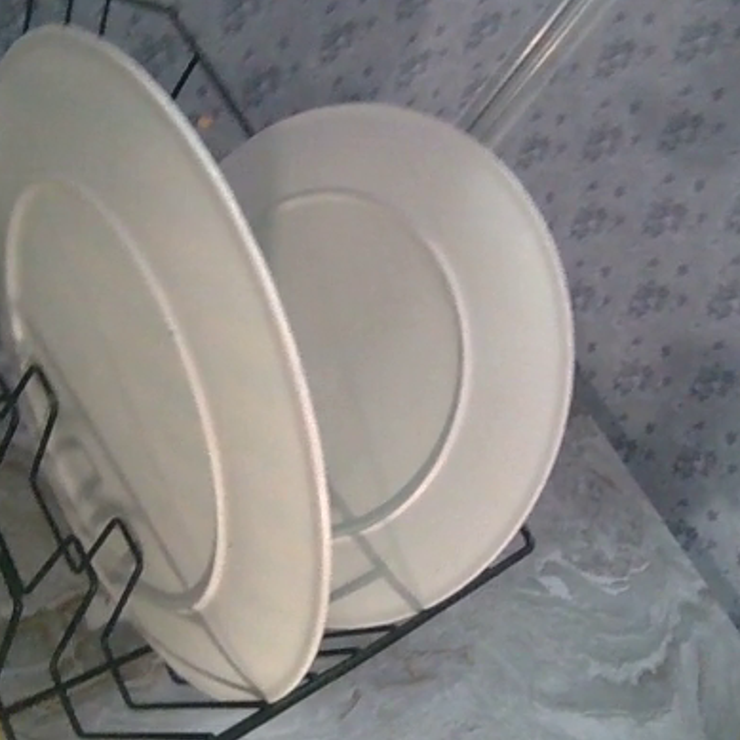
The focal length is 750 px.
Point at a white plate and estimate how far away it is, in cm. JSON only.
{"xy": [409, 250], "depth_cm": 32.7}
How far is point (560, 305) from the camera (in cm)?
29.9
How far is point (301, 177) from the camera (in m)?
0.358
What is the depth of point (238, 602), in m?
0.247
